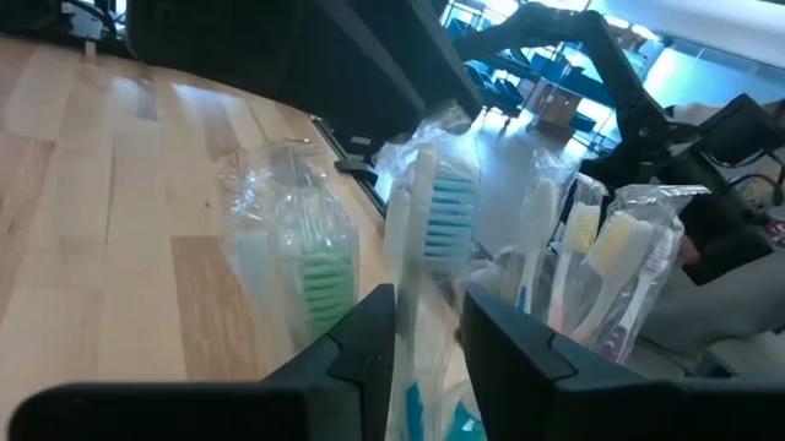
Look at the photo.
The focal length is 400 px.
[INFO] horizontal and vertical TCP correction for the wrapped toothbrush at column 423, row 233 (mm): left by 3, up by 19
[INFO] the wrapped toothbrush at column 423, row 233 distance to camera (mm): 101
